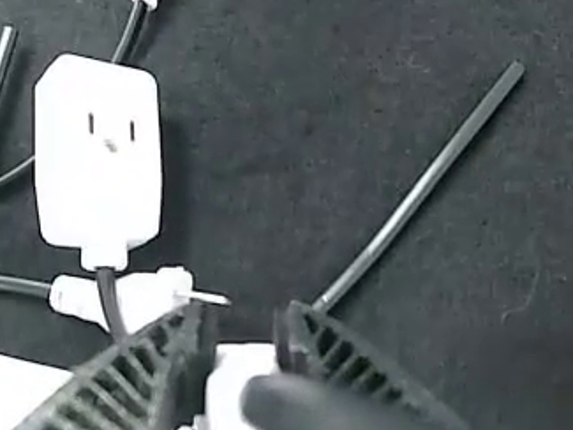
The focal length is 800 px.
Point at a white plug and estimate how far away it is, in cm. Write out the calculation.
Pixel: (96, 108)
Opposite edges: (98, 60), (98, 266)
Size in the image = 266 - 60 = 206 px
True size ≈ 5.6 cm
Distance from the camera = focal length * true size / size in the image = 800 * 5.6 / 206 = 21.7 cm
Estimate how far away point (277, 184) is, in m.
0.220
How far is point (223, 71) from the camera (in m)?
0.236
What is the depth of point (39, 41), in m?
0.251
